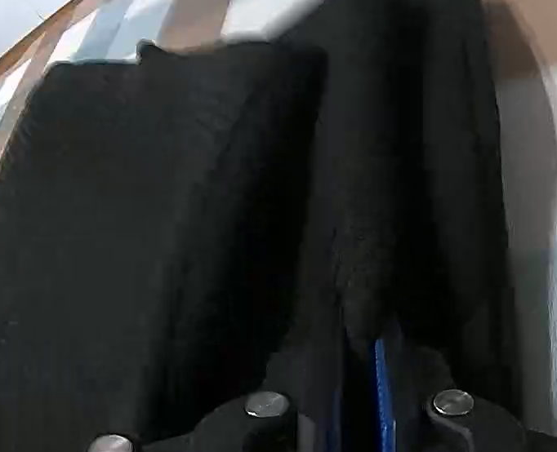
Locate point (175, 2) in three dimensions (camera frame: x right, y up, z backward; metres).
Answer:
(-0.085, 0.171, -0.356)

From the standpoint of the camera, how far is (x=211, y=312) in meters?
0.151

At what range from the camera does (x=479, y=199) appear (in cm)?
13.5

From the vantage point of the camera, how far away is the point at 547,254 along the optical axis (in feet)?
0.407

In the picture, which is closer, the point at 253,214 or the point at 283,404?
the point at 283,404

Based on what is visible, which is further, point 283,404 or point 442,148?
point 442,148

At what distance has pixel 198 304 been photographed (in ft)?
0.502

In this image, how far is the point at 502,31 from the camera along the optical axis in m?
0.167

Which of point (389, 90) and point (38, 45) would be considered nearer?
point (389, 90)

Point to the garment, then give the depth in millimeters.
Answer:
(381, 144), 144 millimeters

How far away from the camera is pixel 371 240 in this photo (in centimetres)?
12.9

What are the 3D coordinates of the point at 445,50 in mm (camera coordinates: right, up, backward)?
(58, 62, -162)

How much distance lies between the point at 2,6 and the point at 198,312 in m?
2.958

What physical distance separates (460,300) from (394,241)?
23 mm

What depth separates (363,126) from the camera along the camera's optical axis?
151mm

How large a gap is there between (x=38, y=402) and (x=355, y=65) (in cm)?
18.0

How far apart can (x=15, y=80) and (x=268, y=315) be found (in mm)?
558

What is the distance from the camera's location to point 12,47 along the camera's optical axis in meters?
2.593
